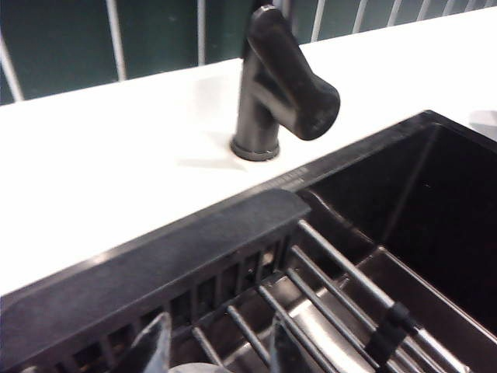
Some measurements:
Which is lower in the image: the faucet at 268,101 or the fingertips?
the fingertips

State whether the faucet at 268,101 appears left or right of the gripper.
right

